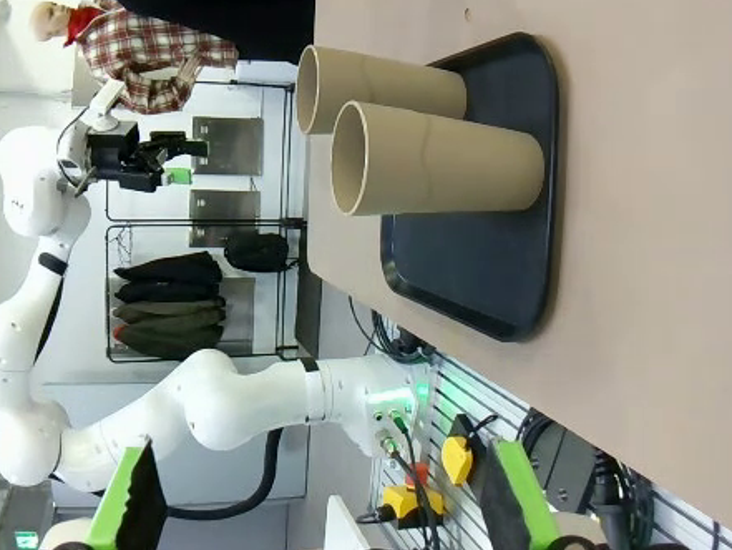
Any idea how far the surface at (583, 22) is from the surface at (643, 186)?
14.0cm.
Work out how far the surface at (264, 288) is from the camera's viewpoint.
433.4cm.
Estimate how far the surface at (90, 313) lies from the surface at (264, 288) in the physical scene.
130.3cm.
